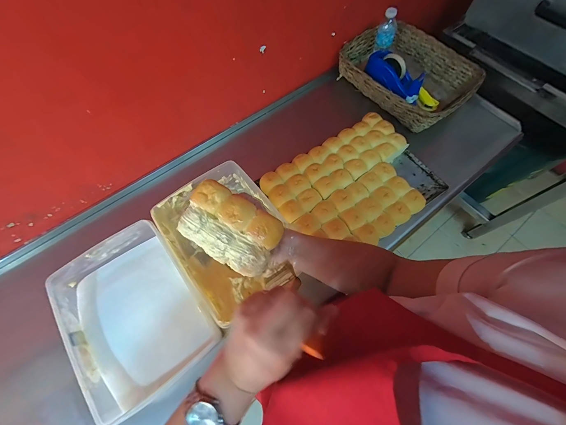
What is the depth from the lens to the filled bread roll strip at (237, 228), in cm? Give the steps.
Edges: (183, 212), (277, 265)
Physical size parallel to the image plane ≈ 17.4 cm
Apparent size = √((277 − 183)² + (265 − 212)²) = 108 px
Focal length ≈ 250 px
Distance = focal length × physical size ÷ apparent size = 250 × 17.4 ÷ 108 = 40.3 cm
